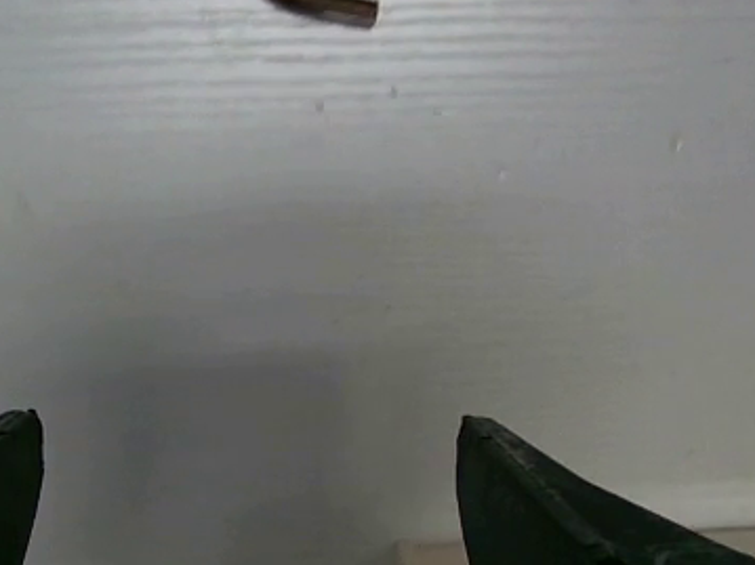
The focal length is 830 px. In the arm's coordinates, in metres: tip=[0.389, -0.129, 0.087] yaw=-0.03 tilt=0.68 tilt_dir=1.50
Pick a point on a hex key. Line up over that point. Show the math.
Hex key: pixel (348, 9)
Where the gripper would land: (248, 347)
Gap right in the image ≈ 0.024 m
Gap up in the image ≈ 0.085 m
Image right, in the arm's axes = (cos(yaw), sin(yaw)) = (cos(-0.03), sin(-0.03)) = (1.000, -0.030)
Image up, in the arm's axes = (-sin(yaw), cos(yaw)) = (0.030, 1.000)
Move = gap right × image right + gap up × image up = 0.024 × (1.000, -0.030) + 0.085 × (0.030, 1.000) = (0.027, 0.084) m
New position = tip + move = (0.389, -0.129) + (0.027, 0.084) = (0.416, -0.045) m
Length of the move = √(0.027² + 0.084²) = 0.088 m
Lined up before the move (within 0.02 m)? 0.088 ≥ 0.02, so no
